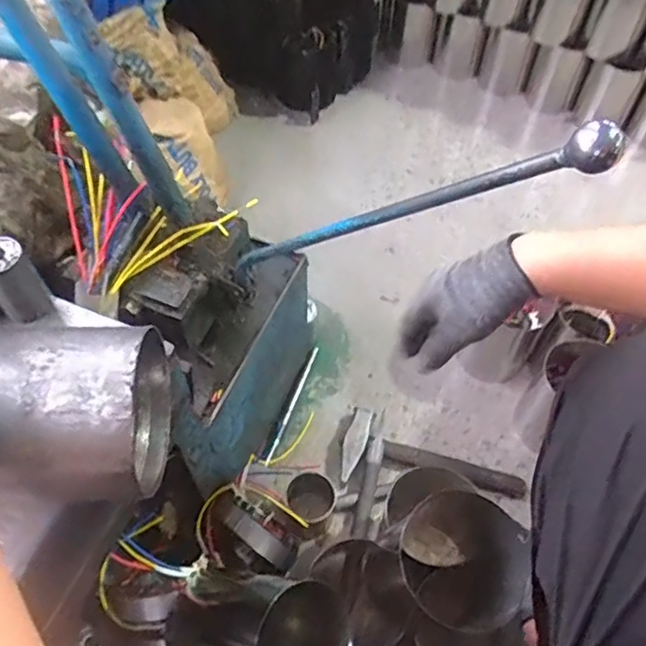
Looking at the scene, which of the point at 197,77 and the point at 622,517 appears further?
the point at 197,77

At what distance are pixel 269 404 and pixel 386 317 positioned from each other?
304mm

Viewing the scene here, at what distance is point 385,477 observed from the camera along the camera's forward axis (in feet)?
3.071

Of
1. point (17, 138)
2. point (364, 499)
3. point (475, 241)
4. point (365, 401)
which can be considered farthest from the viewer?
point (475, 241)

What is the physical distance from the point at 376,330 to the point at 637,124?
797 mm

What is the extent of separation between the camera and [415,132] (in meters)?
1.406

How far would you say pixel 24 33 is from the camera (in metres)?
0.511

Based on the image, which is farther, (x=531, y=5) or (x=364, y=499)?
(x=531, y=5)

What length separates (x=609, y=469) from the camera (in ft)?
1.599

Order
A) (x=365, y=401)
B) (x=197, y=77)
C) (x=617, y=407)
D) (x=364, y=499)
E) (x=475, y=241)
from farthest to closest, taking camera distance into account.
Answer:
(x=197, y=77) > (x=475, y=241) > (x=365, y=401) > (x=364, y=499) > (x=617, y=407)

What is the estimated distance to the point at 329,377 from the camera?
101.2cm

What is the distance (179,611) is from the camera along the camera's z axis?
0.646m

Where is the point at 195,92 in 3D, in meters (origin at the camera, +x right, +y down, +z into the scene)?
(-0.255, -0.461, 1.241)

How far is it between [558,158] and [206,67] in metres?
1.118

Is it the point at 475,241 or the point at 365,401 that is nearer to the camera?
the point at 365,401

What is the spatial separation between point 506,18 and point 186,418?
1170 millimetres

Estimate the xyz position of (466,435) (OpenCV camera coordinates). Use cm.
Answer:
(22.6, 17.8, 96.9)

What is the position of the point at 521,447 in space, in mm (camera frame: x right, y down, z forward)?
(309, 193, 957)

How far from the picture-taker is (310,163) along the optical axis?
132.6 centimetres

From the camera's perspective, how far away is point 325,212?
1.278 m

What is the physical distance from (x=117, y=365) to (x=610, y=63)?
4.325 feet

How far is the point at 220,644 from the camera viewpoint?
0.603 meters

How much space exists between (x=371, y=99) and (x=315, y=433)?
854 millimetres
